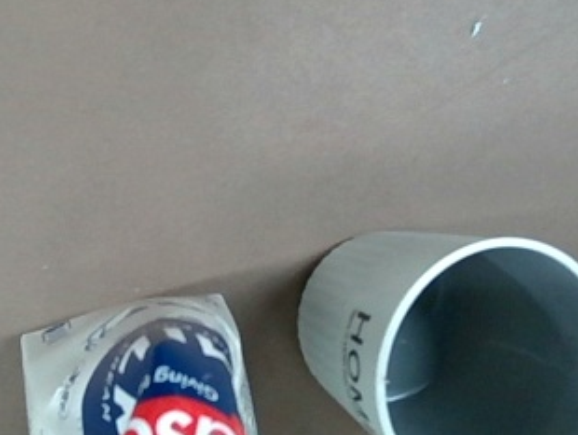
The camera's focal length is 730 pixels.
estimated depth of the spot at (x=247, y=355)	11.5 inches
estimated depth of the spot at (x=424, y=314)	12.1 inches
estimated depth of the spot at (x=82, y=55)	10.7 inches
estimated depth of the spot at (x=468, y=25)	12.3 inches
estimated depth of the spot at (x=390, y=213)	12.1 inches
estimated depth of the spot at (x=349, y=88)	11.8 inches
